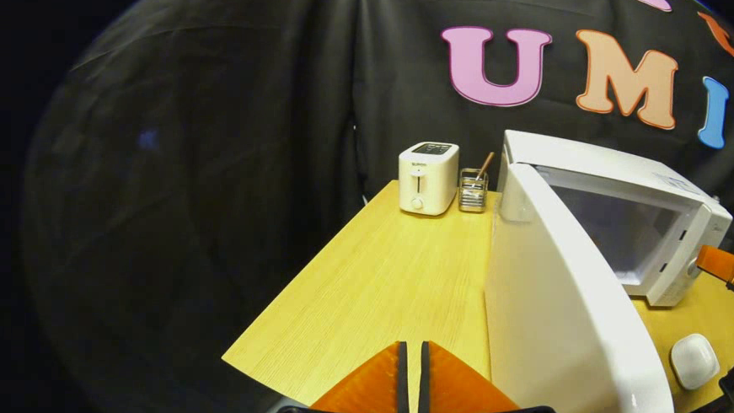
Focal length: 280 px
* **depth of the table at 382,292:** 41 cm
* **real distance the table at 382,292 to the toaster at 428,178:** 32 cm
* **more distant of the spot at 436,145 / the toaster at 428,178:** the spot at 436,145
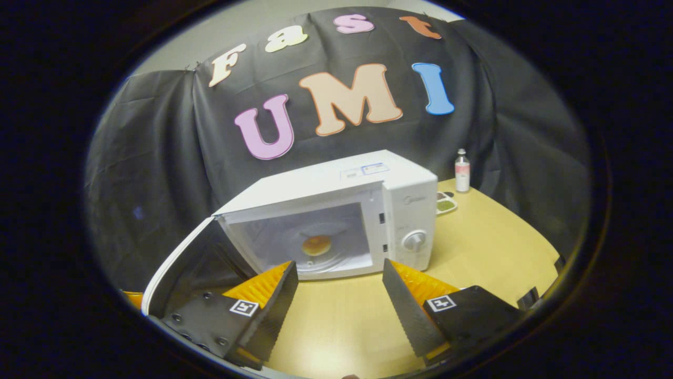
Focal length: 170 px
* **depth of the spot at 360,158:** 43 cm
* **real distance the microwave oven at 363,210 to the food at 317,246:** 22 cm
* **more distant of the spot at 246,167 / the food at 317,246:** the spot at 246,167
